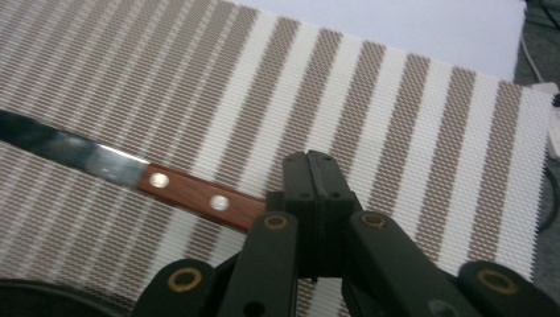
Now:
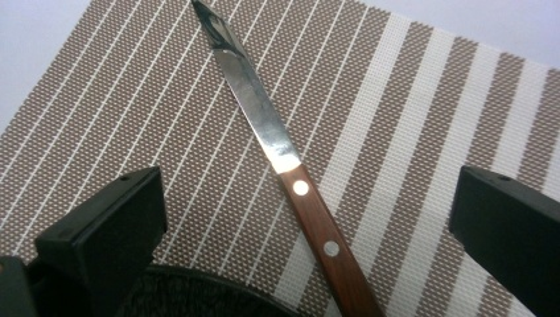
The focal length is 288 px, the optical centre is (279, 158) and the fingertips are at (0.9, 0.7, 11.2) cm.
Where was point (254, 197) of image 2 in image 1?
[114, 214]
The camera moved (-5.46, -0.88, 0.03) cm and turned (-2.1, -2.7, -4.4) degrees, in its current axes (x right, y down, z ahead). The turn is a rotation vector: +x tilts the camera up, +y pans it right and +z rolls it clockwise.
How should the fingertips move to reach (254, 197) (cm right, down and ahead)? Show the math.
In image 1: (114, 214)
Lens distortion: small
With the camera's turn undone = (114, 214) rotated by (2.1, 2.7, 4.4) degrees = (129, 190)
Disparity in x = 129 - 254 = -125 px
Pixels from centre = 129 - 279 = -150 px
Depth = (focal length · move right - pixels from centre · move ahead) / disparity = (288 · (-5.46) - (-150) · 0.03) / (-125) = (-1572.48 - (-4.5)) / (-125) = -1567.98 / (-125) = 12.5 cm
Right of the camera = (x - centre x) · depth / focal length = (254 - 279) · 12.5 / 288 = -1.1 cm
Down from the camera = (y - centre y) · depth / focal length = (197 - 158) · 12.5 / 288 = 1.7 cm
From the fingertips = (right, down, depth) - fingertips = (-1.1, 1.7, 12.5) - (0.9, 0.7, 11.2) = (-2.0, 1.0, 1.3) cm
Is that point where the fingertips would close? maybe
